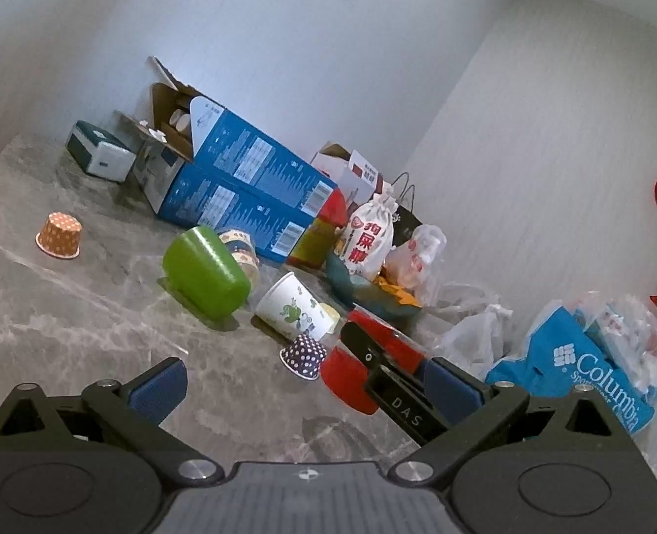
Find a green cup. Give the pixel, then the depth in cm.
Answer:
(205, 272), 34.8 cm

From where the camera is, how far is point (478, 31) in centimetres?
114.8

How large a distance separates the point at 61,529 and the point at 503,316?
919 mm

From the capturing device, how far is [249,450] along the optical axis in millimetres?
226

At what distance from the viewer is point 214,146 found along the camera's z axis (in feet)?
1.74

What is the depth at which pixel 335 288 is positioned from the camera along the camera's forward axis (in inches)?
29.90

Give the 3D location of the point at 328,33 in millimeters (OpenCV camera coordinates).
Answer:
(11, -603, 810)

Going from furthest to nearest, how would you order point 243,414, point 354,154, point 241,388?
point 354,154 > point 241,388 > point 243,414

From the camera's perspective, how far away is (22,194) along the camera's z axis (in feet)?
1.02

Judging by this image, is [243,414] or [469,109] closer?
[243,414]

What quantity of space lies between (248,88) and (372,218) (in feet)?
1.37

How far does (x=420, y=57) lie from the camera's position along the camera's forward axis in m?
1.05

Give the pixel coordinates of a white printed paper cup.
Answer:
[295, 309]

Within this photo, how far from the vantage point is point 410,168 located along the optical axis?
127.7 centimetres

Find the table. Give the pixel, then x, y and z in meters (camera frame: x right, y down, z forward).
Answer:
(58, 321), at (-0.191, 0.038, 0.208)

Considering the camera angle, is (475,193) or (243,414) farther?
(475,193)

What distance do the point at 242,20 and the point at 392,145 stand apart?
685 mm

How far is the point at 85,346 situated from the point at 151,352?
5.6cm

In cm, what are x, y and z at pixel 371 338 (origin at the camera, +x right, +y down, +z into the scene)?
(2.9, 4.8, 24.1)

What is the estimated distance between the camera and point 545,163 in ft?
3.24
